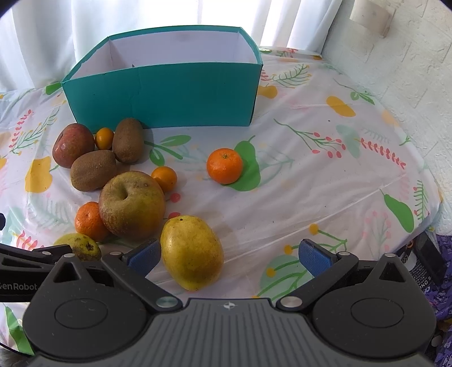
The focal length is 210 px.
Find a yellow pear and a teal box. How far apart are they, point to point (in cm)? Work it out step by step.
Yellow pear: pixel (192, 250), depth ≈ 16.0 cm
Teal box: pixel (179, 75), depth ≈ 22.9 cm
Gap in the image plane ≈ 19.2 cm
Depth gap = 22.9 - 16.0 = 6.9 cm
Distance = √(gap in the image plane² + depth gap²) = √(19.2² + 6.9²) = 20.4 cm
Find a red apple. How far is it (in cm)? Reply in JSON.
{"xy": [74, 142], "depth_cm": 21.4}
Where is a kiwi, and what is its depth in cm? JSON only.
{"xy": [127, 148], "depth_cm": 23.9}
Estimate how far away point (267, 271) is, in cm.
20.8
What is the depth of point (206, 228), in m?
0.176
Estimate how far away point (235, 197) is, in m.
0.251
